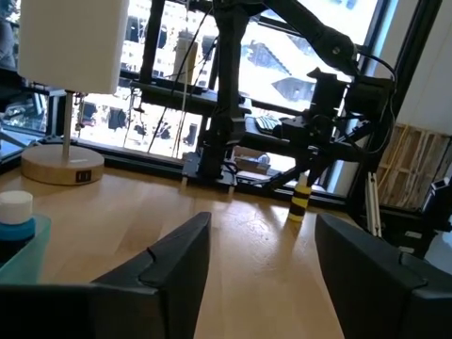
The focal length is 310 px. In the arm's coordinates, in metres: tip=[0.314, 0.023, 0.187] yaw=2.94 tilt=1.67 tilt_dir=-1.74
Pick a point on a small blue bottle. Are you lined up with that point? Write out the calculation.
Small blue bottle: at (12, 224)
Spot straight below the gripper: below the picture
Offset right in the picture ≈ -0.187 m
Offset up in the picture ≈ 0.147 m
Picture right, in the arm's axes = (cos(yaw), sin(yaw)) = (cos(2.94), sin(2.94)) = (-0.980, 0.200)
Picture up, in the arm's axes = (-sin(yaw), cos(yaw)) = (-0.200, -0.980)
Move = offset right × picture right + offset up × picture up = -0.187 × (-0.980, 0.200) + 0.147 × (-0.200, -0.980) = (0.154, -0.181) m
New position = tip + move = (0.314, 0.023) + (0.154, -0.181) = (0.468, -0.158) m
Length of the move = √(0.154² + (-0.181)²) = 0.238 m
Lined up (within 0.02 m)? 0.238 ≥ 0.02, so no
